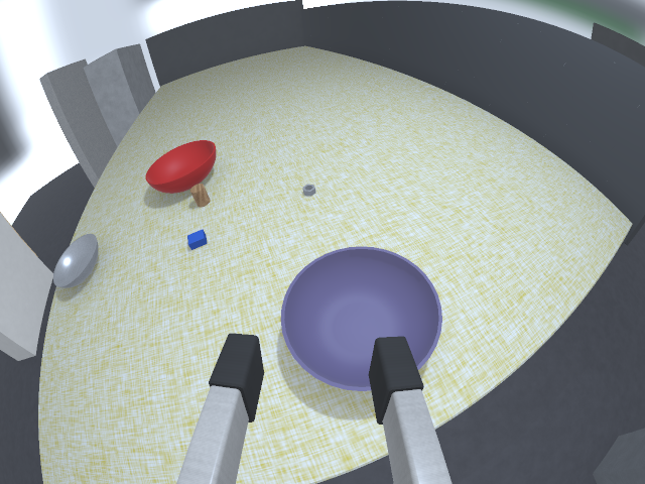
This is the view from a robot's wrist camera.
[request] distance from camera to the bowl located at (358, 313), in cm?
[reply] The bowl located at (358, 313) sits 24.2cm from the camera.
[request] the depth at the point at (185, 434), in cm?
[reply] The point at (185, 434) lies at roughly 17.4cm from the camera.
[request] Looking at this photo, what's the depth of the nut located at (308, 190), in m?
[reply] The camera is separated from the nut located at (308, 190) by 0.376m.
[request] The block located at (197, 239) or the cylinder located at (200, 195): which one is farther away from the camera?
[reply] Checking the block located at (197, 239) against the cylinder located at (200, 195), the farther from the camera turns out to be the cylinder.
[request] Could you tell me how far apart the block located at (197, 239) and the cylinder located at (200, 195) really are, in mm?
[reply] The vector from the block located at (197, 239) to the cylinder located at (200, 195) has a length of 84mm.
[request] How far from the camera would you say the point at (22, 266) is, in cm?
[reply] Relative to the camera, the point at (22, 266) sits at a depth of 116.7cm.
